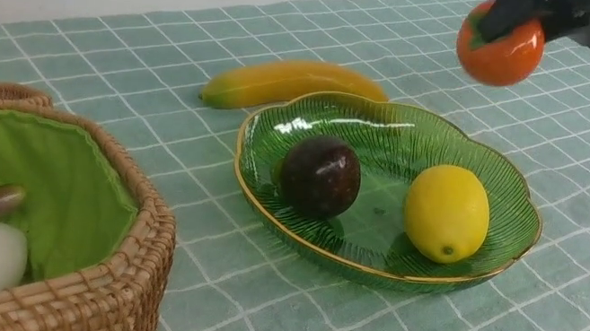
How far does the spot at 72,28 lie from the point of view of this shot? Report lengths in centimetres. Use a full sentence. The camera sees the spot at 72,28 at a depth of 82.5 cm.
Let me know the depth of the spot at 589,133. Report lengths in centimetres. Use a full sentence. The z-distance from the camera to the spot at 589,133 is 88.0 cm.
Of the two, the spot at 329,36 and the spot at 410,230, which is closest to the camera? Use a full sentence. Weighing the spot at 329,36 against the spot at 410,230 for camera distance, the nearer is the spot at 410,230.
Answer this for the image: the spot at 136,321 closer to the camera than the spot at 491,33? Return a boolean. True
How much distance separates the camera from the spot at 435,293? Report lengths in centimetres. Use a full sentence. Relative to the camera, the spot at 435,293 sits at a depth of 58.5 cm.
How much distance lies between the spot at 136,321 and the spot at 410,230, point to point? Report lengths in centimetres. Use a full sentence. The spot at 136,321 and the spot at 410,230 are 27.4 cm apart.
